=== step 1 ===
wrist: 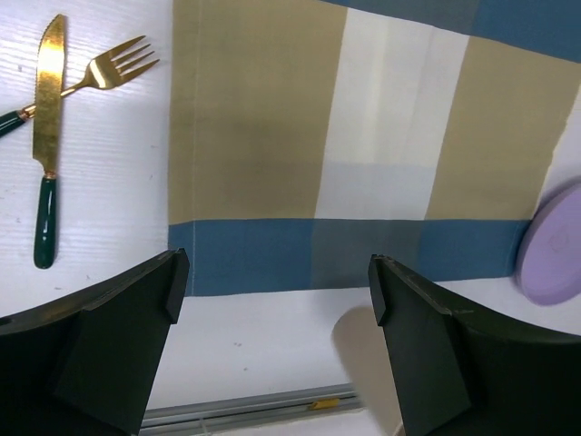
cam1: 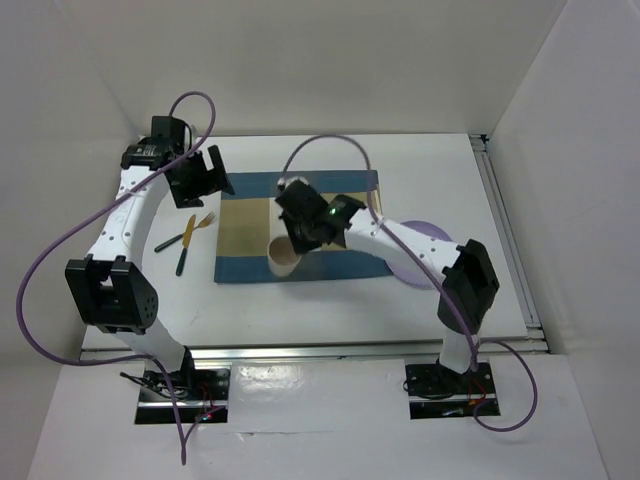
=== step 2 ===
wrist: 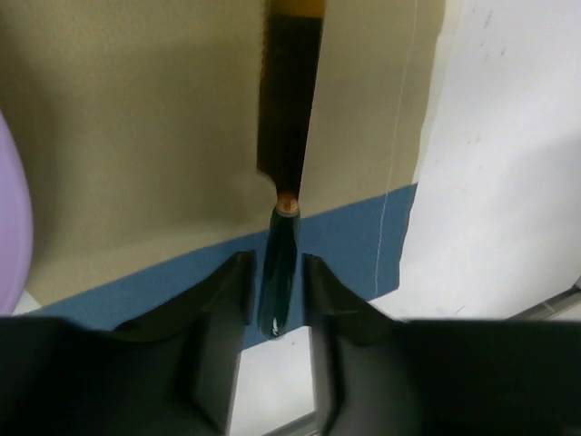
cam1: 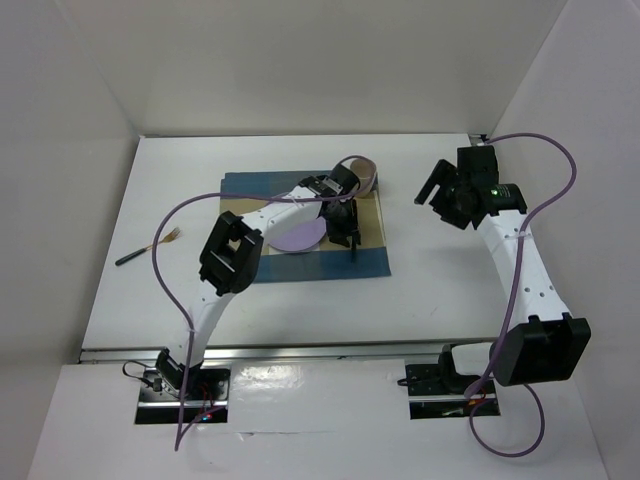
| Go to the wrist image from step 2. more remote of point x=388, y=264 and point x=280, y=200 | point x=388, y=264 |
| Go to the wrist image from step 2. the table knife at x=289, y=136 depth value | 14.4 centimetres |
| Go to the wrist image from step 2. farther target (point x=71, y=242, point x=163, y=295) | point x=163, y=295 |
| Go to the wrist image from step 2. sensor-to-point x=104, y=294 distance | 15.1 centimetres |
